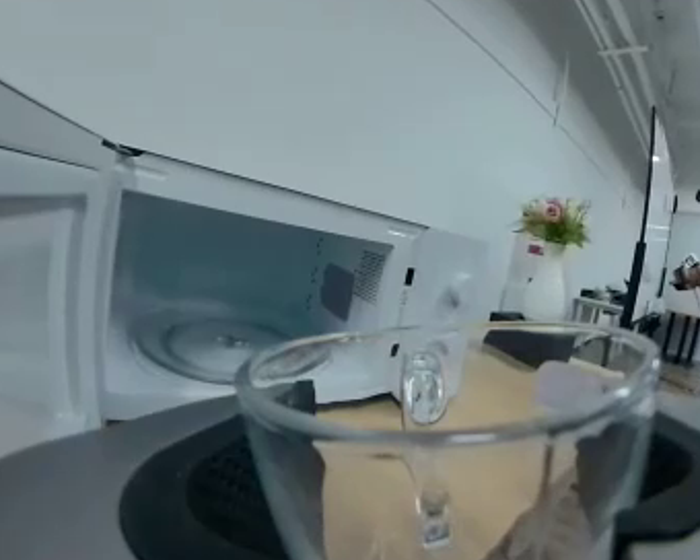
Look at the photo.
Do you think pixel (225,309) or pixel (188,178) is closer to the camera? pixel (188,178)
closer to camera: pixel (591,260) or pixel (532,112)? pixel (532,112)
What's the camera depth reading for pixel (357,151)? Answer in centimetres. 118.3
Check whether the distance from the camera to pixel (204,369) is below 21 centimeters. nope
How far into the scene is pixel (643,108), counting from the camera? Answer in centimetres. 182.8
